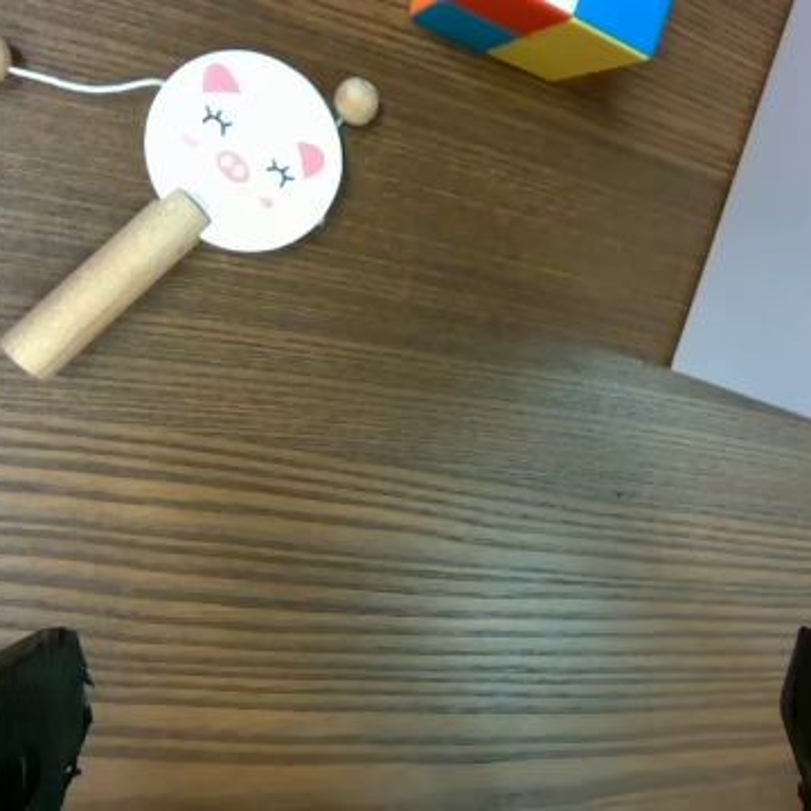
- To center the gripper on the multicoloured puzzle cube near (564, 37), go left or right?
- The multicoloured puzzle cube near (564, 37)? right.
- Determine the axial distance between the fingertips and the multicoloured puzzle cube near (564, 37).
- 13.5 cm forward.
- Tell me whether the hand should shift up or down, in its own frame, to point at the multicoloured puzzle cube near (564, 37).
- Move the gripper up.
